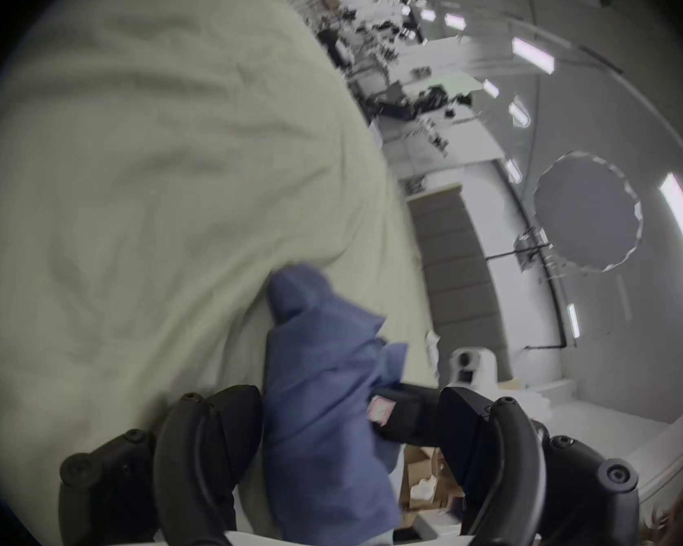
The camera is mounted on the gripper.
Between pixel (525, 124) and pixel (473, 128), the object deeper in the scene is pixel (473, 128).
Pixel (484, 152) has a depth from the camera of 2.2 meters.
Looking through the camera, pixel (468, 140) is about 2.4 meters away.
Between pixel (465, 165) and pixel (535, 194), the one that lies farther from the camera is pixel (465, 165).
